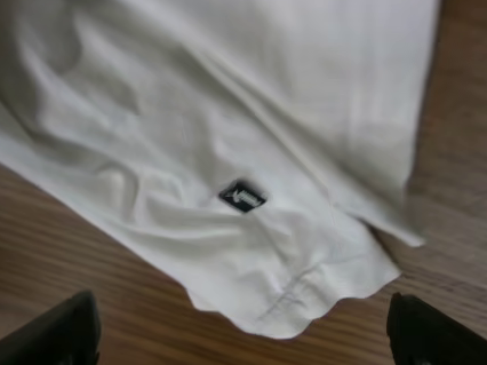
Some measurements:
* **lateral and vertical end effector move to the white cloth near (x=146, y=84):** Left 4.2 cm and up 4.2 cm.
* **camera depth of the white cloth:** 14.8 cm.
